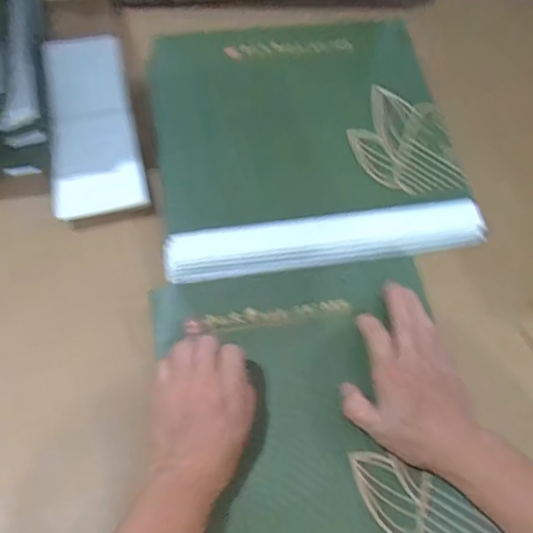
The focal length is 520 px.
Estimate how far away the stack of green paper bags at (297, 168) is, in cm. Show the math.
Edges: (163, 265), (487, 226)
Physical span ≈ 37.7 cm
Apparent span = √((487 - 163)² + (265 - 226)²) = 326 px
Depth = focal length · physical span / apparent span = 520 · 37.7 / 326 = 60.1 cm
